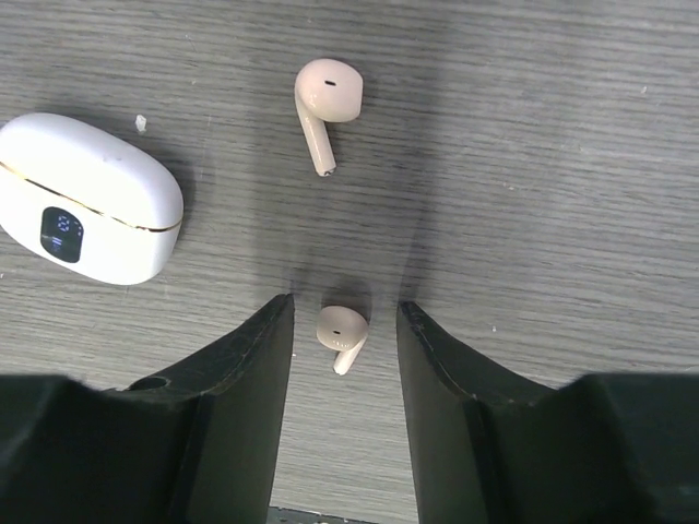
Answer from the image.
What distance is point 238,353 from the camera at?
Approximately 9.4 centimeters.
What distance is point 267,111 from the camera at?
Approximately 12.2 centimeters.
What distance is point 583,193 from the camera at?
Approximately 12.5 centimeters.
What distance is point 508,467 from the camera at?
Approximately 5.2 centimeters.
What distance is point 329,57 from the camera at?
Approximately 11.4 centimeters.
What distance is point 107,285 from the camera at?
Approximately 15.9 centimeters.
